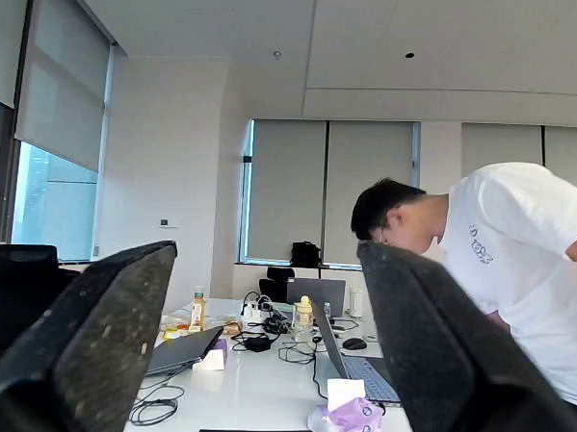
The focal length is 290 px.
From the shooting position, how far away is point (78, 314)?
58mm

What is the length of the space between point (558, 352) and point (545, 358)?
3.5 centimetres

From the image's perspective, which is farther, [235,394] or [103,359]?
[235,394]

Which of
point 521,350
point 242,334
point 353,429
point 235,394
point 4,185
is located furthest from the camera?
point 4,185

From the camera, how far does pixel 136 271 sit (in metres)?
0.074

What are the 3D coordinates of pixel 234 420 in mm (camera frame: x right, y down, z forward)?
(-115, 438, 599)

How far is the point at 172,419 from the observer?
586 millimetres

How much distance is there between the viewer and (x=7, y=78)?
1528 millimetres

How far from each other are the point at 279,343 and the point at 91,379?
1.157 m

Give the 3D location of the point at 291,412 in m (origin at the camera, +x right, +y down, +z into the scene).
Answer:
(0.007, 0.450, 0.649)

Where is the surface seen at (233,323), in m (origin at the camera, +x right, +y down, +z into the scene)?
(-0.233, 0.458, 1.206)

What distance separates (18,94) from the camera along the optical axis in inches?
63.57

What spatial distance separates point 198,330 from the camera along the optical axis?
110.2cm

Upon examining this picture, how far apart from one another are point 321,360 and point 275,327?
1.012 ft

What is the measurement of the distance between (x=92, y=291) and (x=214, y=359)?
0.890 metres

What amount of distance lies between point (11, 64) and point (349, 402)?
2.255m

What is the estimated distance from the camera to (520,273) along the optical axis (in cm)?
70.2

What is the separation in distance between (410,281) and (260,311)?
140.1cm

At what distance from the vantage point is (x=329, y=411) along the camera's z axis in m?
0.572

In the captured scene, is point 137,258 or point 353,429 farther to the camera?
point 353,429

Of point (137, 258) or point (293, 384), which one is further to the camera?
point (293, 384)

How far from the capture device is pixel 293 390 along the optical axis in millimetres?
753

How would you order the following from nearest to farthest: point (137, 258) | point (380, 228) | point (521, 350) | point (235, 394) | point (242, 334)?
point (521, 350) < point (137, 258) < point (235, 394) < point (380, 228) < point (242, 334)
